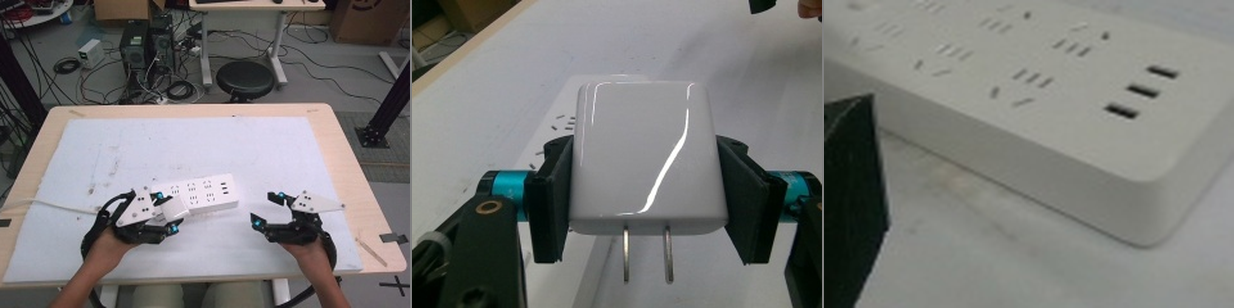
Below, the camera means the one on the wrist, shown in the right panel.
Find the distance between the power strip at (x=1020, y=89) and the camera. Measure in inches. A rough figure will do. 9
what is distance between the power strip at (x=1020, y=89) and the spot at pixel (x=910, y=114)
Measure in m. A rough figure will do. 0.05
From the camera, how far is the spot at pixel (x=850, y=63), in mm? 262
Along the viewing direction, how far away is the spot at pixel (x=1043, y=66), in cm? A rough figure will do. 24
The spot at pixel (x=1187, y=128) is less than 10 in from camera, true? yes
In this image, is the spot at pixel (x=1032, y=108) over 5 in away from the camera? yes
